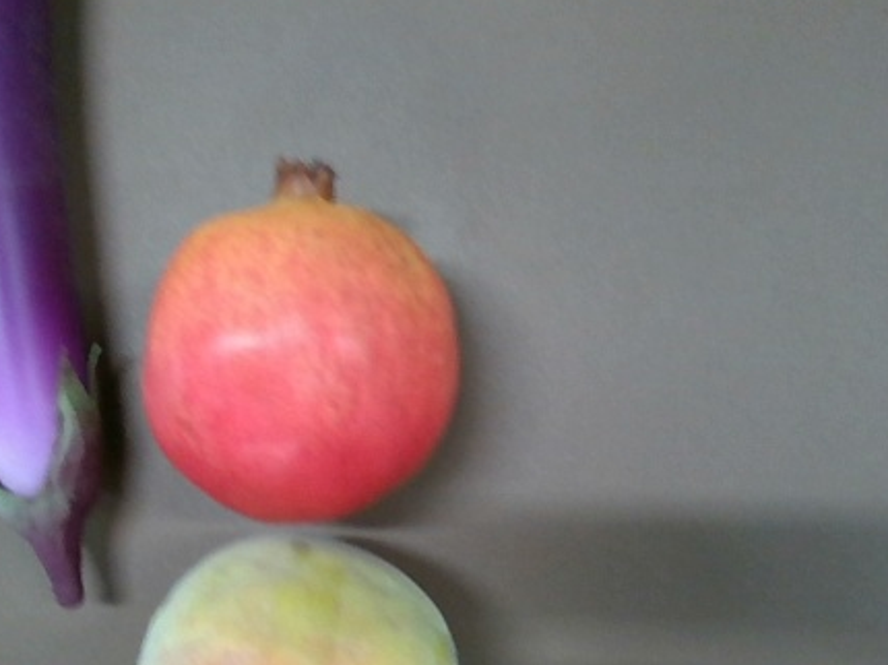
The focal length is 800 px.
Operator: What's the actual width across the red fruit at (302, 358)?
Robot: Around 7 centimeters
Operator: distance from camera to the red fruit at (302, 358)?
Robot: Around 17 centimeters
